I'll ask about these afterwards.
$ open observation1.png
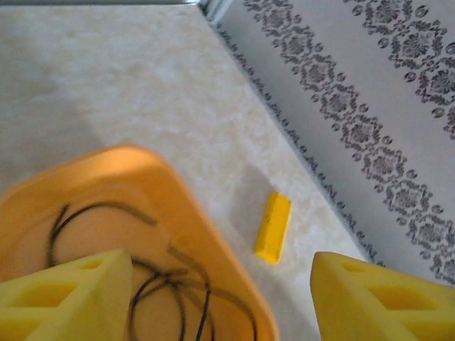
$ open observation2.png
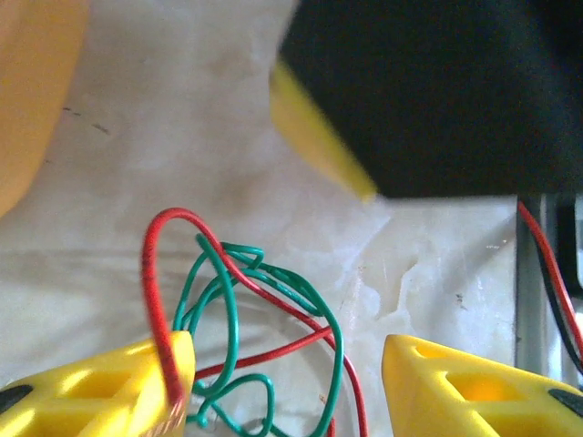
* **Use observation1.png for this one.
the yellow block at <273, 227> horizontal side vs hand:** right
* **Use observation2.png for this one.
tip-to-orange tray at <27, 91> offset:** left 4.3 inches, up 2.2 inches, forward 3.4 inches
